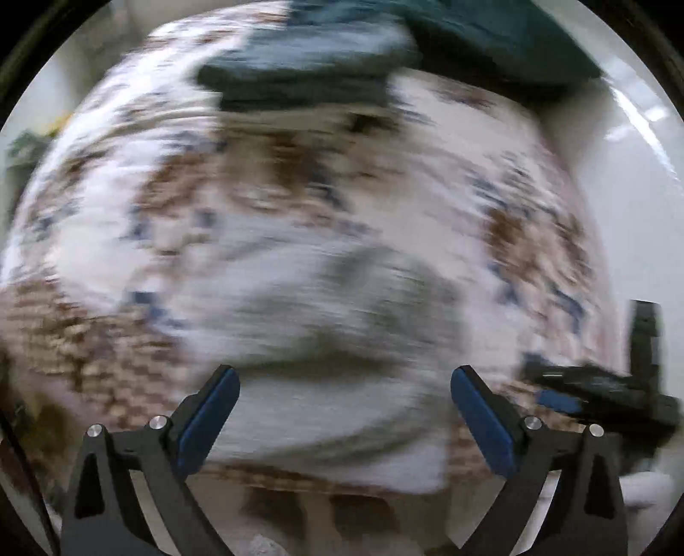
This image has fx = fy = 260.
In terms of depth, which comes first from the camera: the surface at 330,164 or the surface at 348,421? The surface at 348,421.
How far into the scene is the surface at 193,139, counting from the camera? 37.4 cm.
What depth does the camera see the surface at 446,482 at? 24.9 cm.
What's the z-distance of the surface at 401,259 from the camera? 34.4 cm.
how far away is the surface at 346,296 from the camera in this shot 31.5 cm.
